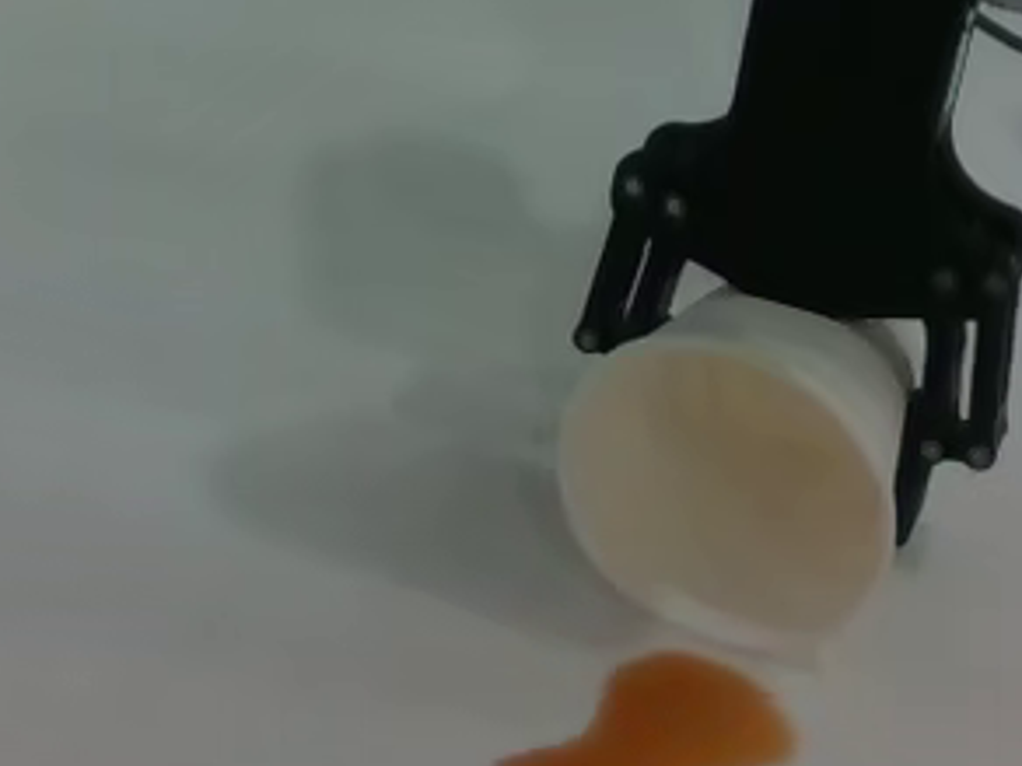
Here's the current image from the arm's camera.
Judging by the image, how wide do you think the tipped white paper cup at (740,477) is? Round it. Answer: It's about 7 cm across.
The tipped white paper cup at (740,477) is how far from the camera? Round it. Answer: I'd estimate 43 cm.
